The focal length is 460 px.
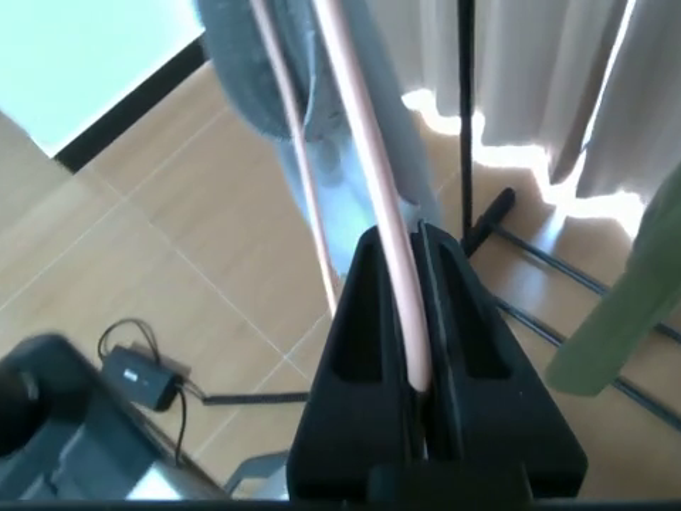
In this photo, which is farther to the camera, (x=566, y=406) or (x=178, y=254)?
(x=178, y=254)

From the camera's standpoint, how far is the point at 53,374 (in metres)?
0.469

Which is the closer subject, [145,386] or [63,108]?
[145,386]

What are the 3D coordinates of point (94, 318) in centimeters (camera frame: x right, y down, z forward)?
(-69.3, 17.8, 134.7)

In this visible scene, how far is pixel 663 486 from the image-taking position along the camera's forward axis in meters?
0.794

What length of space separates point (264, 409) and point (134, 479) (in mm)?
720

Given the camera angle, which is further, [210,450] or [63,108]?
[63,108]

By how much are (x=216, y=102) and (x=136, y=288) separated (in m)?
0.626

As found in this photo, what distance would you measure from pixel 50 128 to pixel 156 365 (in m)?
0.981

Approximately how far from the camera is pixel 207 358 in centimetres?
120.5

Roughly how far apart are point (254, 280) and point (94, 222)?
60.6 centimetres

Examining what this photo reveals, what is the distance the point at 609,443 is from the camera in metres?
0.845

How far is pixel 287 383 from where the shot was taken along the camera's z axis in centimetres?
112.0

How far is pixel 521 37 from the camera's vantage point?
756 millimetres

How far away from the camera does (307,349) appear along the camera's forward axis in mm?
1137

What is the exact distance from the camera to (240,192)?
1.344m

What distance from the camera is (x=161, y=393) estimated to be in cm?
115.3

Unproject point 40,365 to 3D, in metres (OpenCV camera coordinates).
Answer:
(-0.298, 0.109, 0.477)

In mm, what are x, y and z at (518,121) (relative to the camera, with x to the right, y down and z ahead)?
(368, -279, 940)

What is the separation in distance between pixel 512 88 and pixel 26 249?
4.919ft

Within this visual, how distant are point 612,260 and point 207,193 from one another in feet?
3.523
